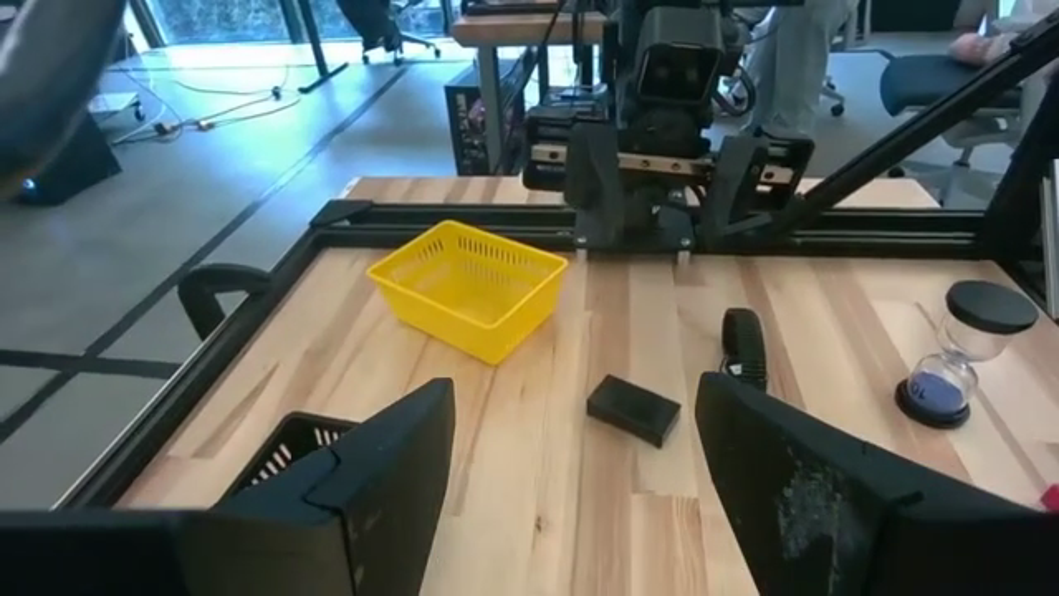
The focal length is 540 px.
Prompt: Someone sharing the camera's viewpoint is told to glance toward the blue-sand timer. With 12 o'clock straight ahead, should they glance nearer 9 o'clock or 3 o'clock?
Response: 3 o'clock

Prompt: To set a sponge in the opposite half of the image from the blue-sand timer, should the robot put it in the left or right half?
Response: left

